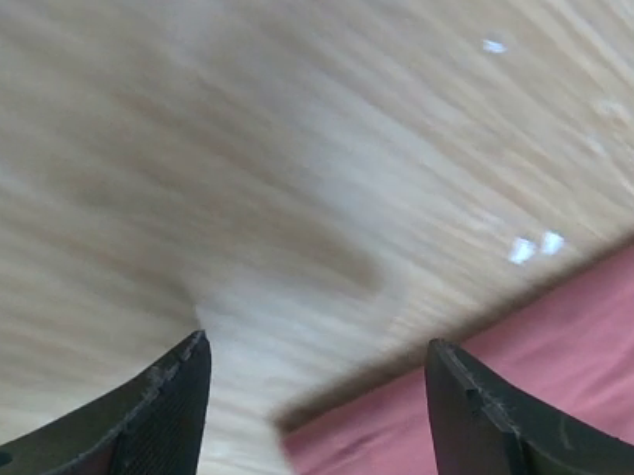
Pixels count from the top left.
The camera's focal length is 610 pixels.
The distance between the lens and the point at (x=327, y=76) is 140 mm.
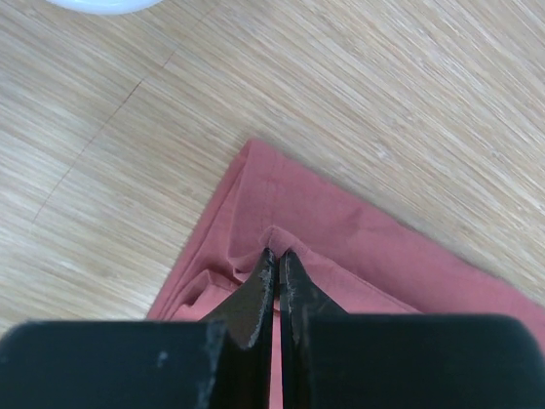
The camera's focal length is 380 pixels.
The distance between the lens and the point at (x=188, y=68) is 230 mm.
